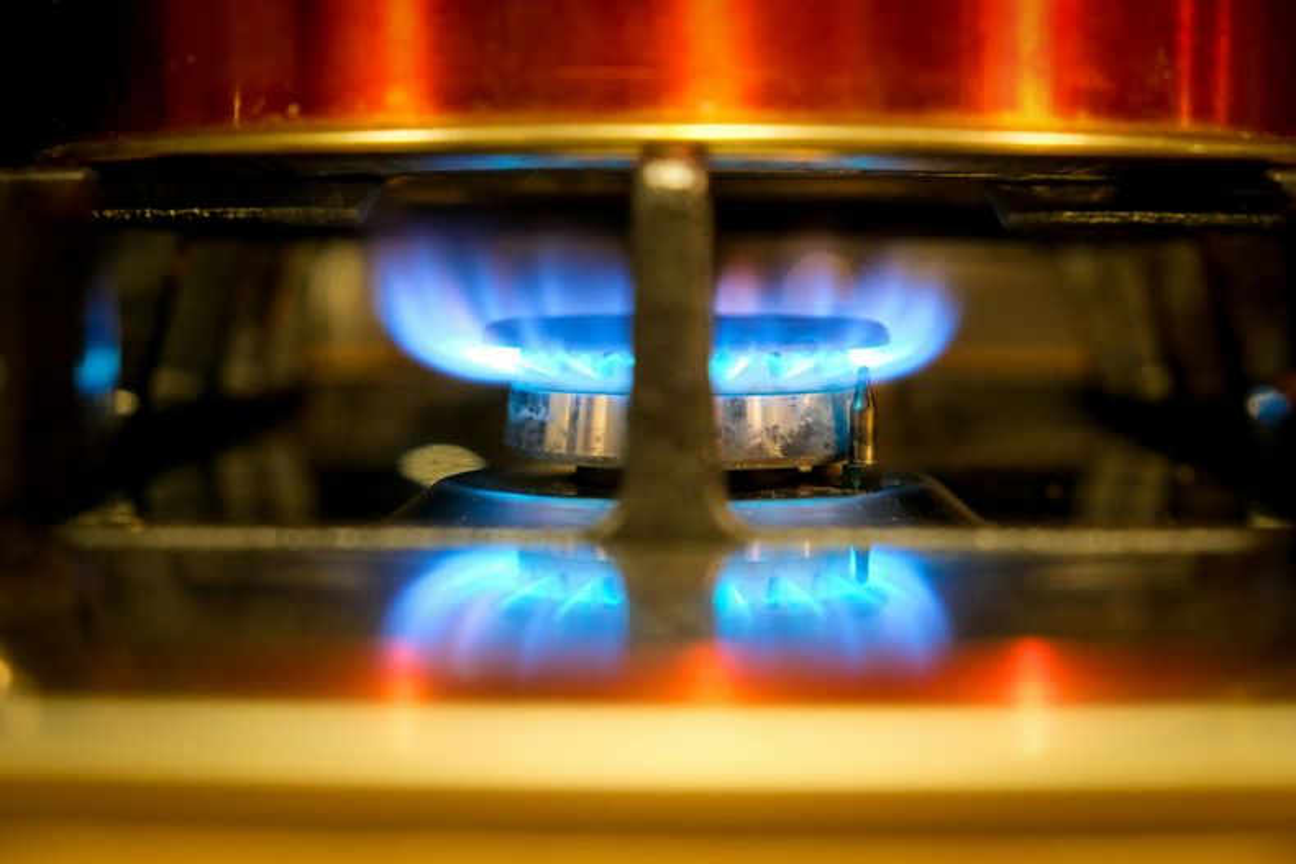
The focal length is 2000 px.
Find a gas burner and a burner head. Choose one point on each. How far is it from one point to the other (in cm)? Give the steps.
Gas burner: pixel (734, 377), depth ≈ 34.2 cm
Burner head: pixel (732, 354), depth ≈ 34.3 cm
Difference across the image ≈ 0.4 cm
Depth difference = 34.3 − 34.2 = 0.1 cm
Straight-line distance = √(difference across the image² + depth difference²) = √(0.4² + 0.1²) = 0.4 cm
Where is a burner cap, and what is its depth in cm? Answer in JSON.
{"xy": [724, 331], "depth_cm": 35.3}
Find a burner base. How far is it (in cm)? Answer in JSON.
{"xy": [747, 505], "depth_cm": 34.7}
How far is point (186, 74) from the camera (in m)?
0.328
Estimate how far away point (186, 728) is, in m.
0.255
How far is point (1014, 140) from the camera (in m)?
0.318
